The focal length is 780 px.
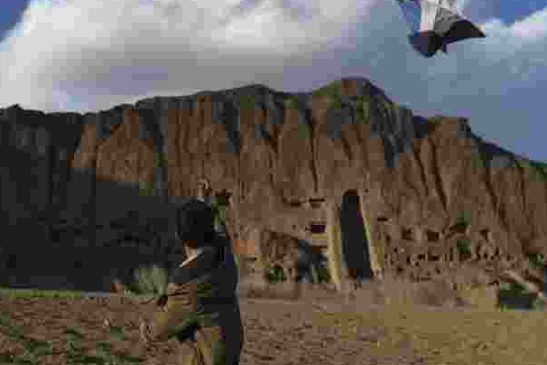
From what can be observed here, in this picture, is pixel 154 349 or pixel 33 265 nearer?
pixel 154 349

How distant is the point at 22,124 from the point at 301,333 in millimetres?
26564

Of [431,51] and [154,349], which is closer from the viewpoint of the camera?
[154,349]

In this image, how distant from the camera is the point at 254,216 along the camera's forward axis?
117 feet

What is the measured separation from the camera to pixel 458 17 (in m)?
11.5

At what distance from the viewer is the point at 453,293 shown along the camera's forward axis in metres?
35.2

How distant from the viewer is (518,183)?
4343cm

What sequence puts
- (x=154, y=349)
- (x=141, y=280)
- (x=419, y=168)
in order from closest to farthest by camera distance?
(x=154, y=349), (x=141, y=280), (x=419, y=168)

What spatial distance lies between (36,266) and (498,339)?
22417mm

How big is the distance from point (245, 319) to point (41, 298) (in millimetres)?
3845

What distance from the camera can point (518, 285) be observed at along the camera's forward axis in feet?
122

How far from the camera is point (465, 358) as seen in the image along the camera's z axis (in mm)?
12777

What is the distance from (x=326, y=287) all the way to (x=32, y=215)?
1347 cm

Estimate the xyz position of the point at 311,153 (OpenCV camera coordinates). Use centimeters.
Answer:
(189, -145, 3907)

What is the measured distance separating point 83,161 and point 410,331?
24.3 metres

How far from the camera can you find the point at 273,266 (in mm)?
33786

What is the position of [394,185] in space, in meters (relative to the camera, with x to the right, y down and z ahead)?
(5.95, 0.17, 39.25)

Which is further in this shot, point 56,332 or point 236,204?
point 236,204

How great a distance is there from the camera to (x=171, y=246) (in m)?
33.9

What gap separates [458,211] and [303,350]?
2973 centimetres

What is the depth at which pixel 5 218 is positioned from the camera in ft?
112

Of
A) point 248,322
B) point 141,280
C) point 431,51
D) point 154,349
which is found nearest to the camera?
point 154,349

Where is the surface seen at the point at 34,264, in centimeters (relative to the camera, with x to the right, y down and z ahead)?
(-1014, 346, 3260)
